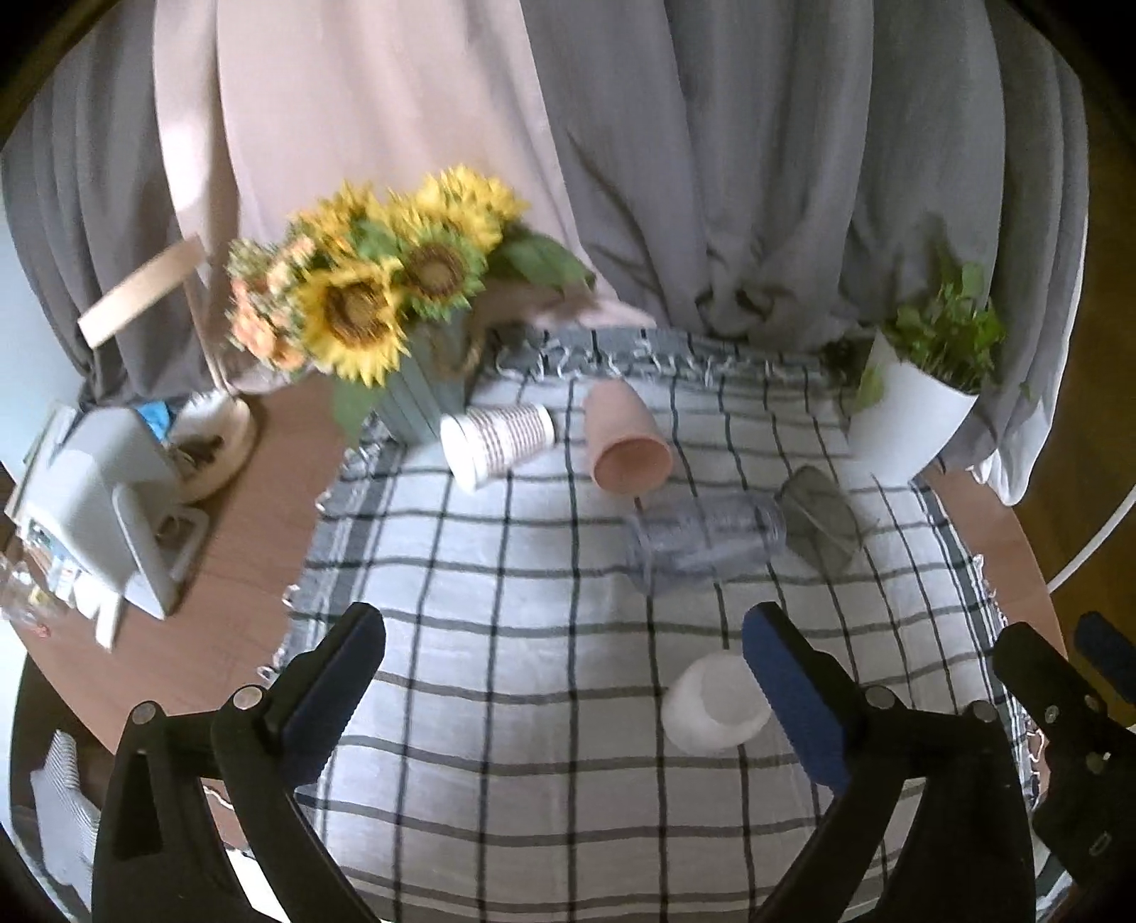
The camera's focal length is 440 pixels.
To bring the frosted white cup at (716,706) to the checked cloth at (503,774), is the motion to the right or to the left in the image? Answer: Left.
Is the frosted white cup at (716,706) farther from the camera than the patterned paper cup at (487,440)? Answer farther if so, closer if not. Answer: Closer.
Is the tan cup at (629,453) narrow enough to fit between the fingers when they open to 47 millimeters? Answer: No.
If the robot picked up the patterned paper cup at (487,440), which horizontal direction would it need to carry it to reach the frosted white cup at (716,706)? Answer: Right.
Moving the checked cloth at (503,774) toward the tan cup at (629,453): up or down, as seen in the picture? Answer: Up.
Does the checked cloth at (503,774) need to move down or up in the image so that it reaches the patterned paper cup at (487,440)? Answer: Up.
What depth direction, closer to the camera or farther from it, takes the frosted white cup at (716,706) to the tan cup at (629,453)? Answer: Farther.
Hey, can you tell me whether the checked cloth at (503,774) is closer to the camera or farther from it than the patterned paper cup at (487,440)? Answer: Closer.
